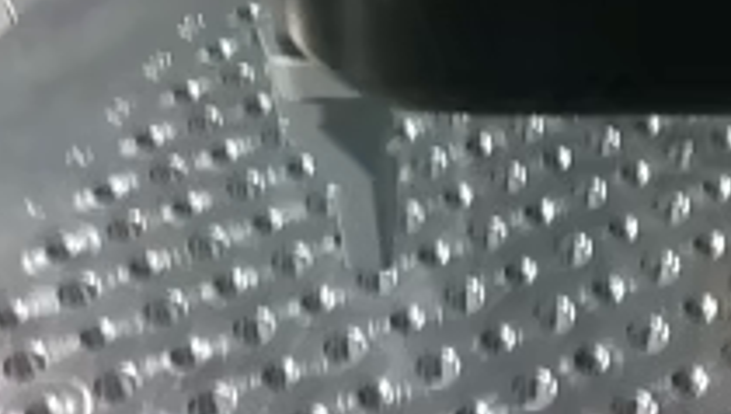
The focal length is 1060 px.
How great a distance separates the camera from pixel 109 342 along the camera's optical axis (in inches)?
8.89

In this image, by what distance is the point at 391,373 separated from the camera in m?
0.214

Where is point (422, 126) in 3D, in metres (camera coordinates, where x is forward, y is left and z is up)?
(0.269, -0.015, 0.020)

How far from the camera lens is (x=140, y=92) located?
288 millimetres

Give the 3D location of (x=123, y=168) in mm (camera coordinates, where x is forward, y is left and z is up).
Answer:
(265, 58, 9)

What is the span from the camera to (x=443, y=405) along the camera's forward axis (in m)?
0.208

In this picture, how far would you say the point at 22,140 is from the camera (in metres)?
0.276

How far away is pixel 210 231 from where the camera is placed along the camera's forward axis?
0.813ft

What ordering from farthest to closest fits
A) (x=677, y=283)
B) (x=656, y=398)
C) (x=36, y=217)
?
(x=36, y=217) → (x=677, y=283) → (x=656, y=398)

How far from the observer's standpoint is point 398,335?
0.221 m

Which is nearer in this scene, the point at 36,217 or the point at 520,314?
the point at 520,314

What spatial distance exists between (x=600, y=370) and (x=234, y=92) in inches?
5.03

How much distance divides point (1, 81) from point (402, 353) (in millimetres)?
143

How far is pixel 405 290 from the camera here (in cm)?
23.0

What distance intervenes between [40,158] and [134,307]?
0.059 metres

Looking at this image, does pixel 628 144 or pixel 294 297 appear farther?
pixel 628 144

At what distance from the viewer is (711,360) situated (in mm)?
211

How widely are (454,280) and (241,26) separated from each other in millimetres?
117

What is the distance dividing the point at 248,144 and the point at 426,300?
2.75 inches

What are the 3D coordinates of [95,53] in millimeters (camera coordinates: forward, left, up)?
(302, 74, 42)

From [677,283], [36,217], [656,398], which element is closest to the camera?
[656,398]

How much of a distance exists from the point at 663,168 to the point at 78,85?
155 millimetres
